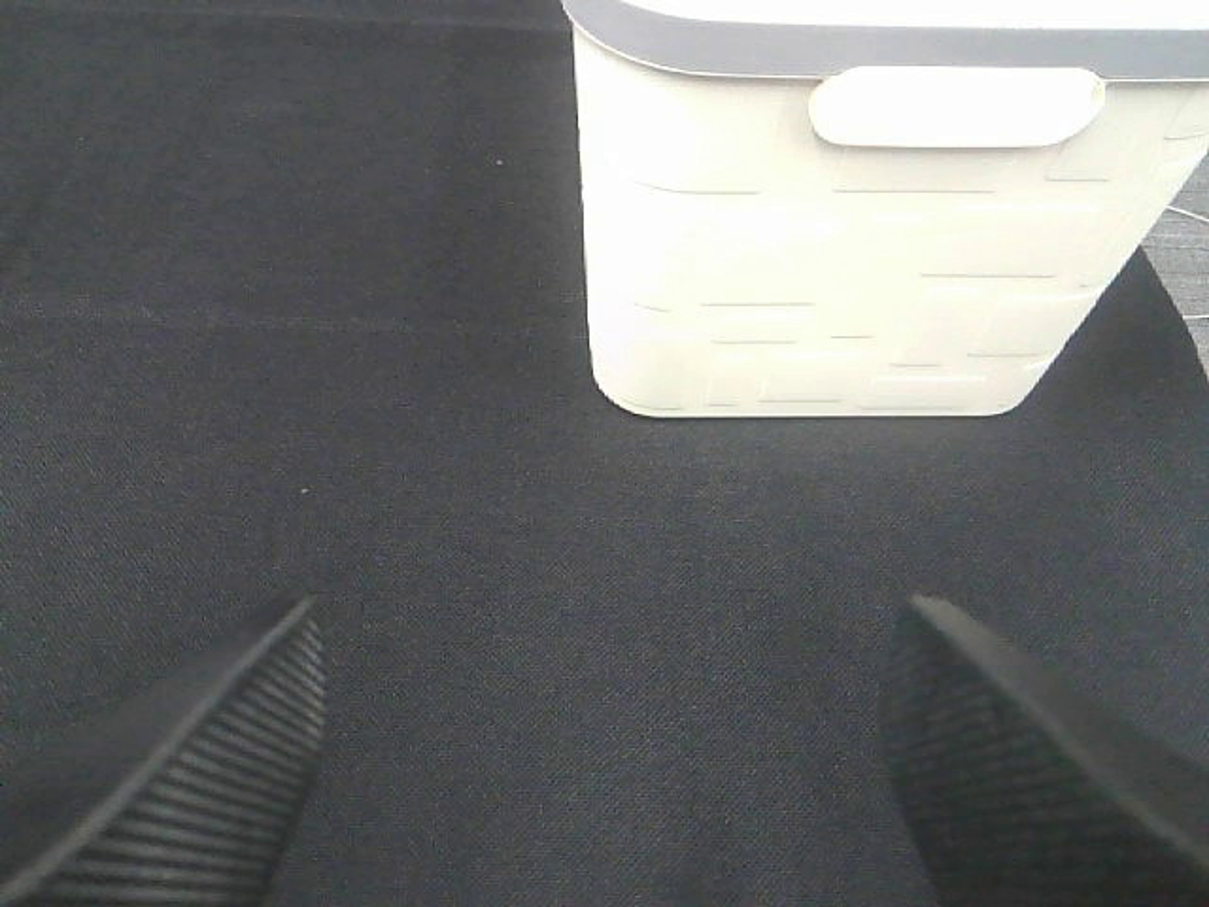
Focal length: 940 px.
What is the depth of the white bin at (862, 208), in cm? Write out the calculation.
Physical size ≈ 20.8 cm
Edge pixels: (584, 207), (1162, 207)
Apparent size = 1162 - 584 = 578 px
Depth = focal length × physical size / apparent size = 940 × 20.8 / 578 = 33.8 cm
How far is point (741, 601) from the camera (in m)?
0.400
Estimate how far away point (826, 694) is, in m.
0.376
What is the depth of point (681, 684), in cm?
37.6
